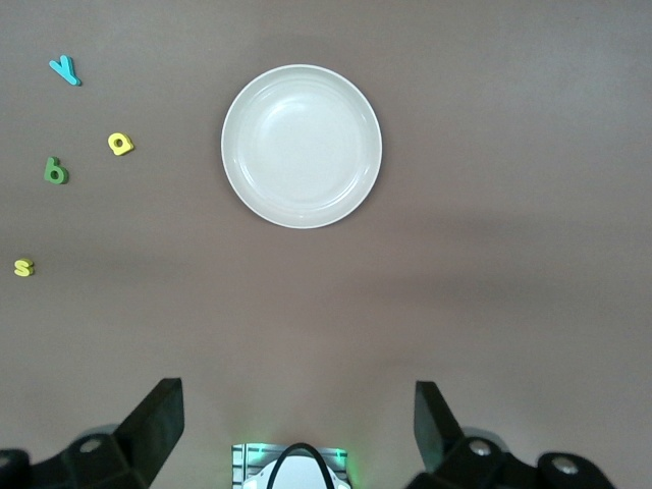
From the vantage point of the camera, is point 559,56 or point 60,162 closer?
point 559,56

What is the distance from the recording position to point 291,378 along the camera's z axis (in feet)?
2.036

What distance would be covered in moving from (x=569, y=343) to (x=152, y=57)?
711 mm

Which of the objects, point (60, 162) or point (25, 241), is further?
point (25, 241)

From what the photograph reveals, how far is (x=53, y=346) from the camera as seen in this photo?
599mm

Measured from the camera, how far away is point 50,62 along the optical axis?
1.535 feet

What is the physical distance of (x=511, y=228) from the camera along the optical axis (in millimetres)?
546

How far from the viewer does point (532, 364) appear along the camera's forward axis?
61.5 cm

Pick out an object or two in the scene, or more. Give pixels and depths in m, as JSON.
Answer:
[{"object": "beige plate", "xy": [302, 146], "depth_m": 0.505}]

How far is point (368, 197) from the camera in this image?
1.738 ft

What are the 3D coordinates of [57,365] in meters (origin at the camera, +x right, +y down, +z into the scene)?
(-0.423, 0.186, 0.609)

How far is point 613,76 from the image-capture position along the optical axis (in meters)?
0.485

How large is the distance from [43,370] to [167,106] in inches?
18.12

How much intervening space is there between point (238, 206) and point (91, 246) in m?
0.219

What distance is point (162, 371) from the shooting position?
0.615 meters

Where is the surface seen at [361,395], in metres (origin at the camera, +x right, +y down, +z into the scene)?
(0.052, 0.241, 0.632)

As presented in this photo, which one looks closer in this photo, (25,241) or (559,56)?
(559,56)

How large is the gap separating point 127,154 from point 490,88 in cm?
47.0
